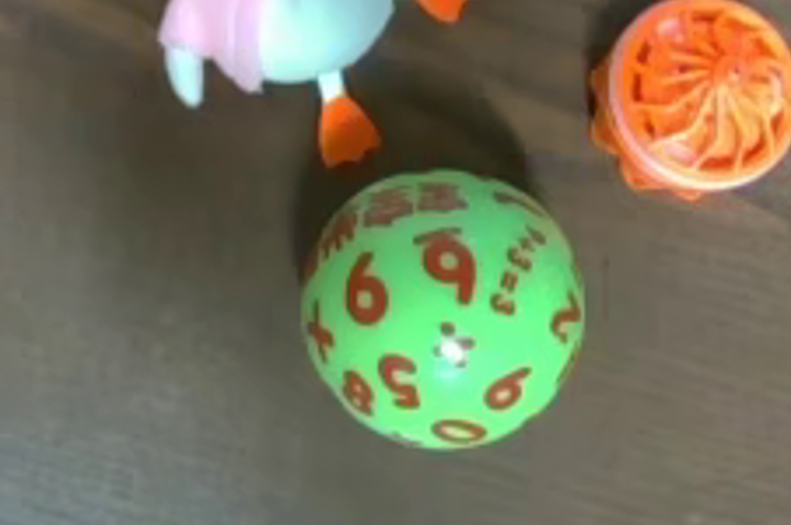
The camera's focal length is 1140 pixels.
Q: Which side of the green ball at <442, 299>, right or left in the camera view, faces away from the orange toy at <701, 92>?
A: Left
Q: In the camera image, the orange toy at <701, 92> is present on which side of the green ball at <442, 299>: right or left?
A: Right
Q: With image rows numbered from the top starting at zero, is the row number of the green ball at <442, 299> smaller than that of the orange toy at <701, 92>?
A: No
